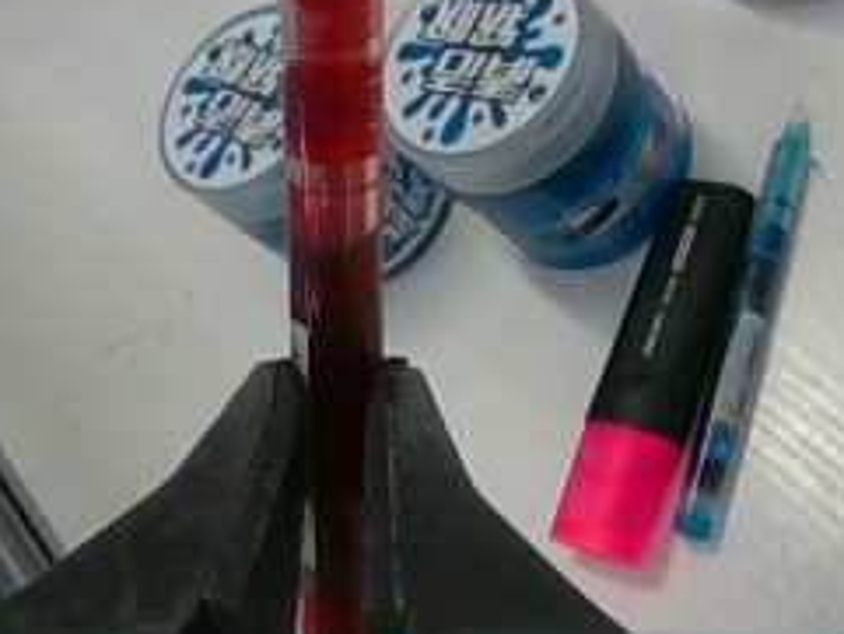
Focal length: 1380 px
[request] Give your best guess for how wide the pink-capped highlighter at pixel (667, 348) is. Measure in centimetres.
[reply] 2.8 centimetres
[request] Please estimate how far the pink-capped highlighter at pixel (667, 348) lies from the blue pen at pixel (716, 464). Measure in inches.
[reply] 1.2 inches
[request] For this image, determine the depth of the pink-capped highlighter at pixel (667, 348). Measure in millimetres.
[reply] 354 millimetres
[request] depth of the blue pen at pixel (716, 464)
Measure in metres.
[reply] 0.343 metres
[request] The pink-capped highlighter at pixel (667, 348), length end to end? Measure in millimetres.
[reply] 104 millimetres
